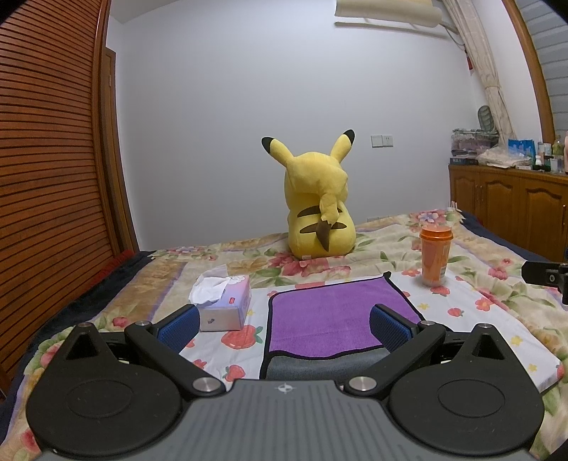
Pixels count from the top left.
How far away from the viewer does the purple towel at x=334, y=316 sit? If it isn't there, say "can't see it". Approximately 499 millimeters.
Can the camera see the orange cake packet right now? No.
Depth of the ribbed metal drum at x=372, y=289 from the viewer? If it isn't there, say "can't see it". can't see it
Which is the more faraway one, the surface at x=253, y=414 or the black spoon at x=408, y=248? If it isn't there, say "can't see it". can't see it
What distance is the bed at x=497, y=294 from the camera at? If it isn't there, say "can't see it". Approximately 477 millimeters.
